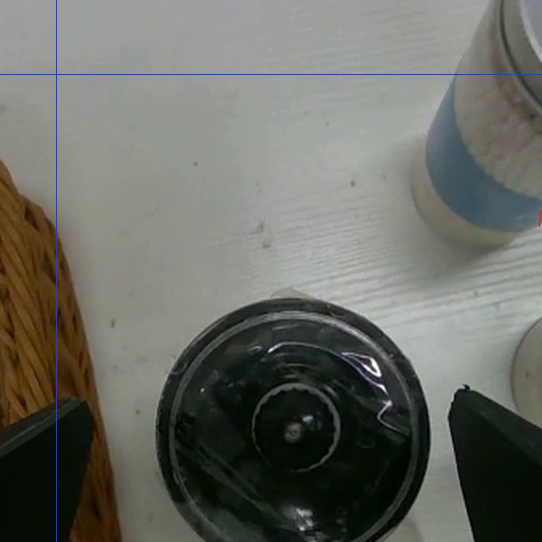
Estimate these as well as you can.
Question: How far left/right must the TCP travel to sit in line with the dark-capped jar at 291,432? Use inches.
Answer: right by 0.2 inches

